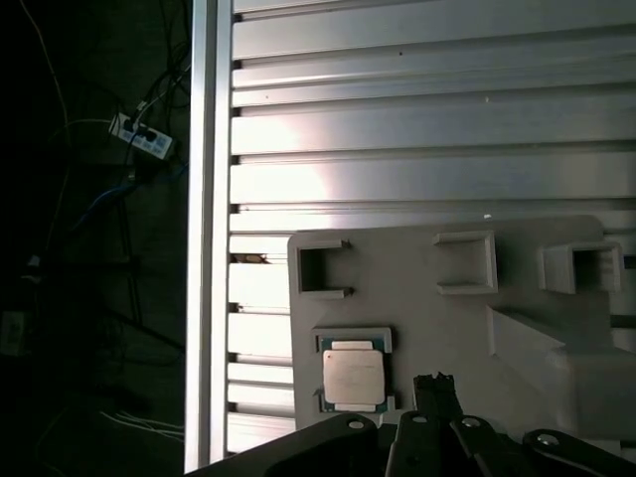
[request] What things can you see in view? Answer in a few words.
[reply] CPU, grey fixture, metal table, power strip, cables, gripper
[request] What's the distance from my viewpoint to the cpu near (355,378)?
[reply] The depth is 27.0 cm.
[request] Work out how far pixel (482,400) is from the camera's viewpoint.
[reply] It's about 26.4 cm away.
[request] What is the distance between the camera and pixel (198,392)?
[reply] Approximately 30.8 cm.
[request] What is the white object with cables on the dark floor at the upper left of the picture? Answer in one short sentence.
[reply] It is a power strip with cables plugged into it.
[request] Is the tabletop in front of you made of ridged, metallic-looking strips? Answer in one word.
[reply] Yes
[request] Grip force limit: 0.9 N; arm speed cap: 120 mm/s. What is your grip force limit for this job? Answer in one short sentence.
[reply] The grip force limit is 0.9 N.
